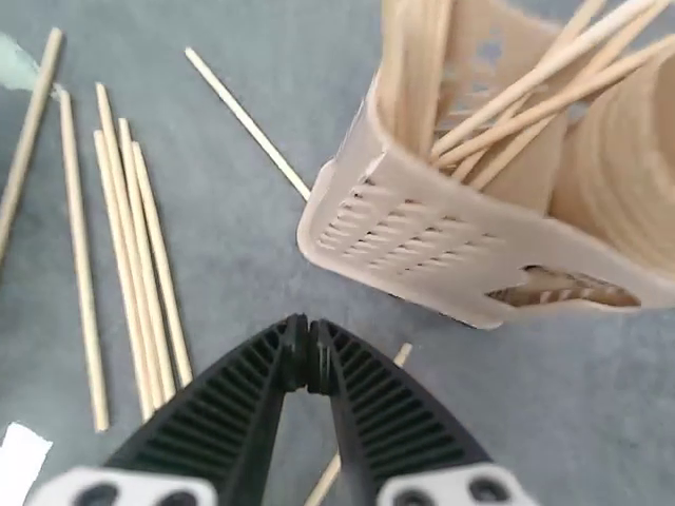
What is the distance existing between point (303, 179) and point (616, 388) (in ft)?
0.789

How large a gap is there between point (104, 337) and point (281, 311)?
3.79 inches

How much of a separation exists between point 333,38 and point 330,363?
278mm

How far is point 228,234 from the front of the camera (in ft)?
0.946

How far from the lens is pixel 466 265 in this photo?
210mm

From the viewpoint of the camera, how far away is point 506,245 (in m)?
0.177

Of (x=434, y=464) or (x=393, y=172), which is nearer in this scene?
(x=434, y=464)

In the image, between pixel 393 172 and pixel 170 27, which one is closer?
pixel 393 172

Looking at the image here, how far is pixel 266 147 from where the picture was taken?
30.3 centimetres

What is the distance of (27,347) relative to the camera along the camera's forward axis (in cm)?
25.5

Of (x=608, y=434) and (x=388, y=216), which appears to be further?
(x=608, y=434)

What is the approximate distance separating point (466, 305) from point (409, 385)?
0.187m

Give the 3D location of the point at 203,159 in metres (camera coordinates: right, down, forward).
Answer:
(-0.080, -0.056, 0.297)

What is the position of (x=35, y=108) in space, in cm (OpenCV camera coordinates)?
(-17.8, -8.5, 28.8)

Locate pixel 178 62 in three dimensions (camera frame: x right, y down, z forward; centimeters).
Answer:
(-10.0, -12.1, 31.1)

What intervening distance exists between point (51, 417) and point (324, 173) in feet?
0.657

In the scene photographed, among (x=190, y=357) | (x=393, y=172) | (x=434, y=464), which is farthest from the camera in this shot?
(x=190, y=357)

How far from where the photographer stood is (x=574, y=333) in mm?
311

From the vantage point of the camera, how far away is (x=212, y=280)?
28.0cm

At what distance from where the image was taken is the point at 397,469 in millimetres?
81

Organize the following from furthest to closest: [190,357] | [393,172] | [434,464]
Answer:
[190,357]
[393,172]
[434,464]

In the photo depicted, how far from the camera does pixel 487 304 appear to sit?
258 mm

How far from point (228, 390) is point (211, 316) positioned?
0.182 metres
